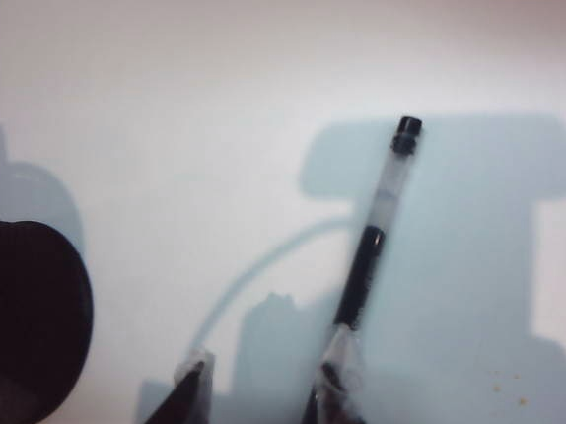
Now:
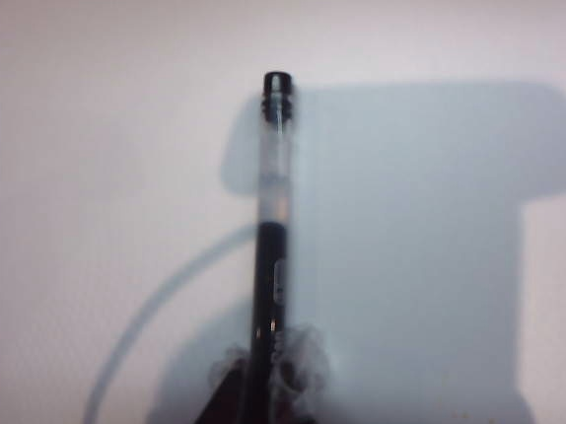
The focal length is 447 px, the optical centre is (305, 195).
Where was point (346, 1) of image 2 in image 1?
[428, 66]
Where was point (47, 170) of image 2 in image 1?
[190, 176]
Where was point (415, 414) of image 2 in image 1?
[466, 373]
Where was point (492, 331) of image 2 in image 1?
[527, 316]
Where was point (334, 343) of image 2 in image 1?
[407, 318]
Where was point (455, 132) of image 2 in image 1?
[507, 168]
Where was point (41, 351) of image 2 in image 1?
[179, 311]
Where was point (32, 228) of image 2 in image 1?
[176, 219]
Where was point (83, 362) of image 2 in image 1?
[212, 321]
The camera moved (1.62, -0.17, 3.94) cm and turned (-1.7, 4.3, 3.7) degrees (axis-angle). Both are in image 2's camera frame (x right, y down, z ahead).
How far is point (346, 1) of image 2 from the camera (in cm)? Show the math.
In image 1: (428, 66)
Lens distortion: small
With the camera's turn undone = (428, 66) rotated by (1.7, -4.3, -3.7) degrees = (385, 47)
Disparity in y = 47 − 1 = 46 px
Pixels from centre = 47 − 195 = -148 px
Depth = (focal length × move down − pixels from centre × move ahead) ÷ disparity = (447 × (-0.17) − (-148) × 3.94) ÷ 46 = (-75.99 − (-583.12)) ÷ 46 = 507.13 ÷ 46 = 11.0 cm
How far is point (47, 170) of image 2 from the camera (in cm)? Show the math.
In image 1: (190, 176)
Lens distortion: small
With the camera's turn undone = (190, 176) rotated by (1.7, -4.3, -3.7) degrees = (152, 171)
Disparity in x = 152 − 47 = 105 px
Pixels from centre = 152 − 305 = -153 px
Depth = (focal length × move right − pixels from centre × move ahead) ÷ disparity = (447 × 1.62 − (-153) × 3.94) ÷ 105 = (724.14 − (-602.82)) ÷ 105 = 1326.96 ÷ 105 = 12.6 cm
